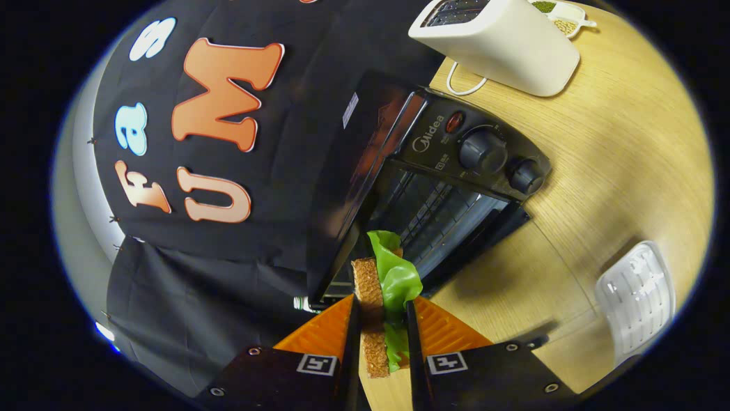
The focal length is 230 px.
Measured from the camera, the sandwich at x=380, y=299 is 13 centimetres away.
The black toaster oven at x=443, y=174 appears at a camera distance of 15 centimetres.
distance from the black toaster oven at x=443, y=174 to the sandwich at x=380, y=299 is roughly 11 centimetres
The camera sees the spot at pixel x=476, y=205 at a depth of 25 centimetres.
The camera sees the spot at pixel x=320, y=51 at a depth of 43 centimetres.
Along the camera's viewing axis, the spot at pixel x=439, y=361 is 6 centimetres out.
